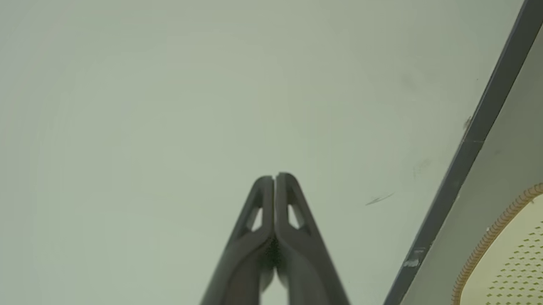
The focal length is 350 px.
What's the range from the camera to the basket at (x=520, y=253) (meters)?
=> approx. 0.451 meters
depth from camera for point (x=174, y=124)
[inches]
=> approx. 21.6 inches
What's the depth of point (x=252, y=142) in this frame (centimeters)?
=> approx. 58.9 centimeters
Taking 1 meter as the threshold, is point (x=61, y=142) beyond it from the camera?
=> no
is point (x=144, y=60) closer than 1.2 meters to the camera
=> yes
